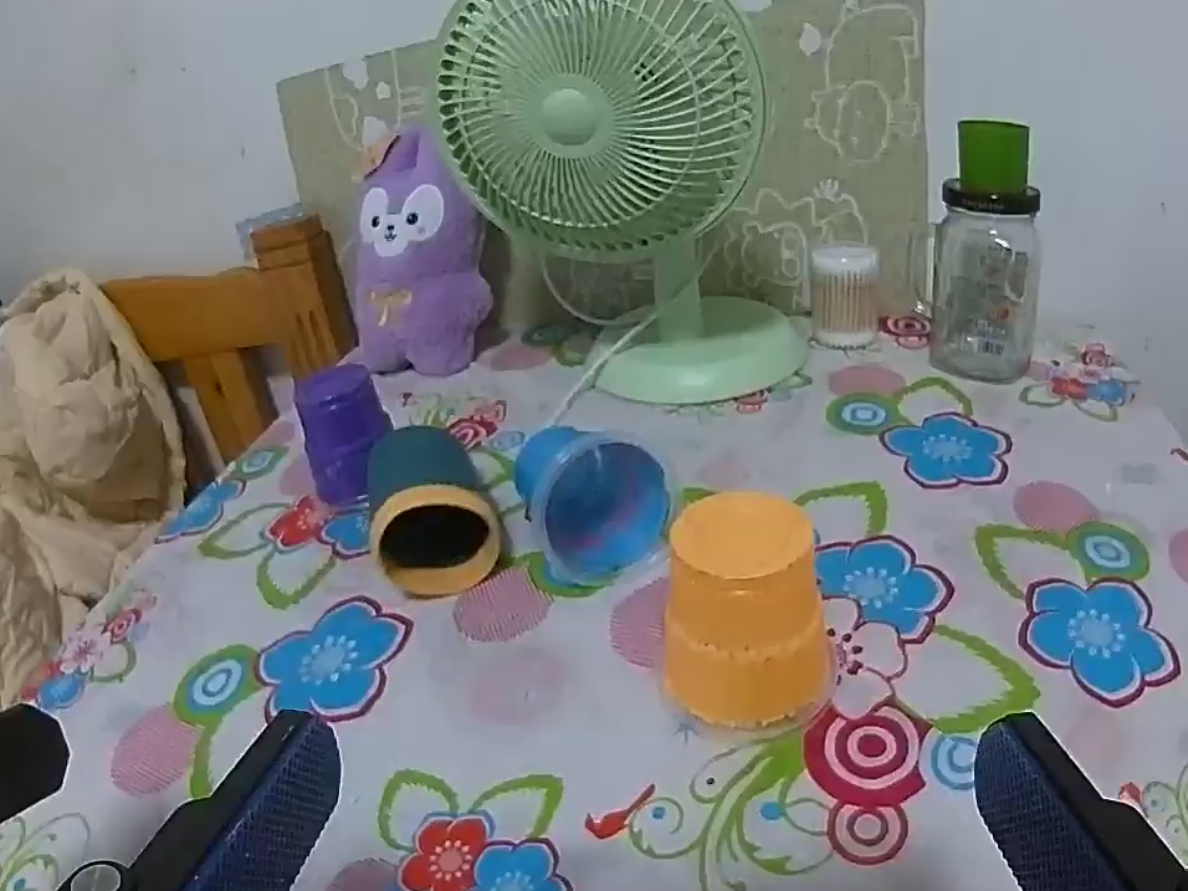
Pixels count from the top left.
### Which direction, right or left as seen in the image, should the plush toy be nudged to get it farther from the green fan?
left

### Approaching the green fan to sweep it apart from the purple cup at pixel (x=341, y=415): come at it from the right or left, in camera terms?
left

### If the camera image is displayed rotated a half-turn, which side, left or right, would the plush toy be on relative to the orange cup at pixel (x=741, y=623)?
right

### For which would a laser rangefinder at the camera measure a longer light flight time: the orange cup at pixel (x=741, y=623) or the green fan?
the green fan

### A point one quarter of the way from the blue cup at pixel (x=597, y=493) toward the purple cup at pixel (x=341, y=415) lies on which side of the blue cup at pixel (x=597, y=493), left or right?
left

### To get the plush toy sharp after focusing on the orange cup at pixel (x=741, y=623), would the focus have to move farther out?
yes

